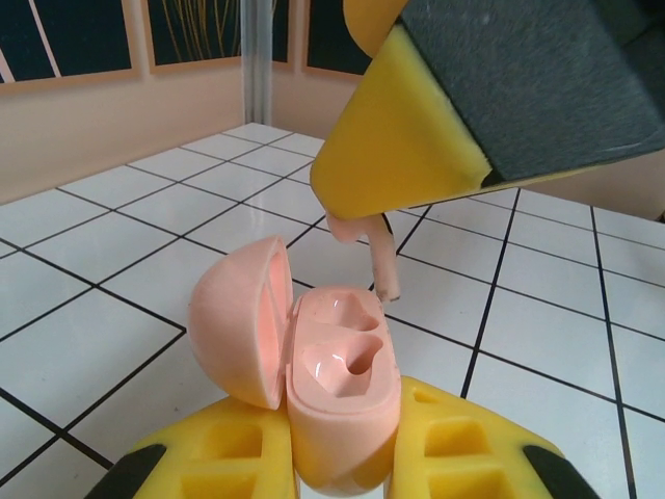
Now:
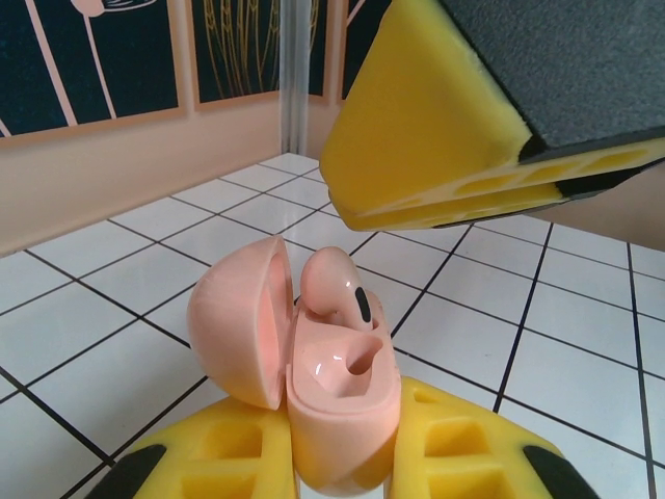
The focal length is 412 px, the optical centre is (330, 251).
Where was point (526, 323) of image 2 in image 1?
[498, 282]
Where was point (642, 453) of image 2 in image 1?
[613, 397]
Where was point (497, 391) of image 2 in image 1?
[472, 346]
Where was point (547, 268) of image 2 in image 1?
[516, 230]
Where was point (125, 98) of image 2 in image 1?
[69, 54]
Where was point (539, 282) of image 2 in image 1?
[509, 243]
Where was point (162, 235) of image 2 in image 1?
[118, 203]
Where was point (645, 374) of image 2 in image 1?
[613, 325]
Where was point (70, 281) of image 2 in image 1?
[14, 251]
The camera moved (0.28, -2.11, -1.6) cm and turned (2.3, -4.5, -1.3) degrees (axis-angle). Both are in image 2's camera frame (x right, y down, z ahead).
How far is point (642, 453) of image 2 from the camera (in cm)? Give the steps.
Match in image 1: (613, 397)
Lens distortion: small
Corrected for the turn = (613, 397) rotated by (-2.3, 4.5, 1.3) degrees = (665, 433)
Shift in x = 665 - 642 = 23 px
Pixels from centre = 665 - 330 = 335 px
Depth = (focal length × move right - pixels from centre × move ahead) / shift = (412 × 0.28 - 335 × (-1.6)) / 23 = (115.36 - (-536)) / 23 = 651.36 / 23 = 28.3 cm
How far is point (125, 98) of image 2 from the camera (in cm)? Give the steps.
Match in image 1: (69, 54)
Lens distortion: small
Corrected for the turn = (69, 54) rotated by (-2.3, 4.5, 1.3) degrees = (120, 77)
Shift in y = 77 - 98 = -21 px
Pixels from centre = 77 - 251 = -174 px
Depth = (focal length × move down - pixels from centre × move ahead) / shift = (412 × (-2.11) - (-174) × (-1.6)) / (-21) = (-869.32 - 278.4) / (-21) = -1147.72 / (-21) = 54.7 cm
